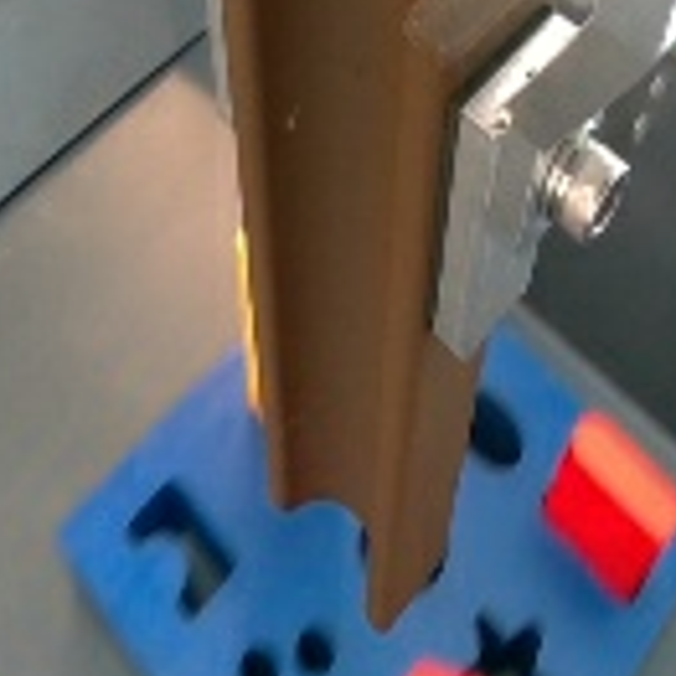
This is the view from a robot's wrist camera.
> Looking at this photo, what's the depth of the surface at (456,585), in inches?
The surface at (456,585) sits about 15.1 in away.
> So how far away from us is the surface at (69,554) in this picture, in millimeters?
I'd estimate 383 mm.
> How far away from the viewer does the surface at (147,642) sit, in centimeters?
The depth is 36.6 cm.
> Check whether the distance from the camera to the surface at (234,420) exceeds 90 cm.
no
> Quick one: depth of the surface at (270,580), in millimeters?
Estimated at 381 mm.
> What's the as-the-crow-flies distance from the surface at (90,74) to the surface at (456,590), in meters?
It's about 0.376 m.
